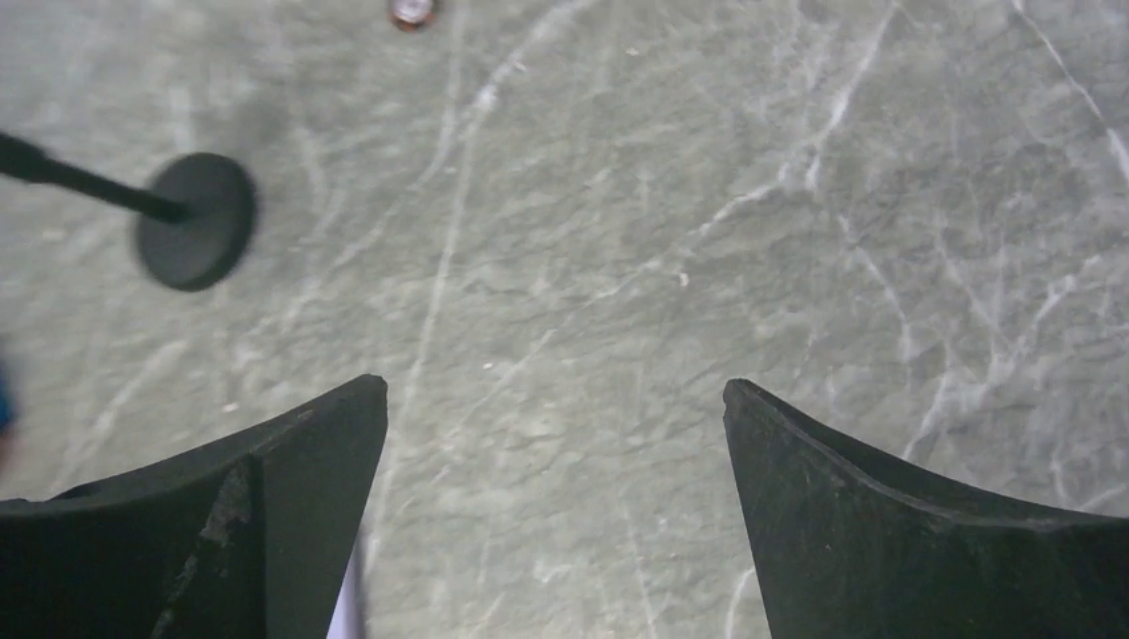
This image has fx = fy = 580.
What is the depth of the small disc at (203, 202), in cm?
43.7
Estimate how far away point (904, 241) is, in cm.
30.4
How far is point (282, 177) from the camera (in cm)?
43.0
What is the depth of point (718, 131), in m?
0.342
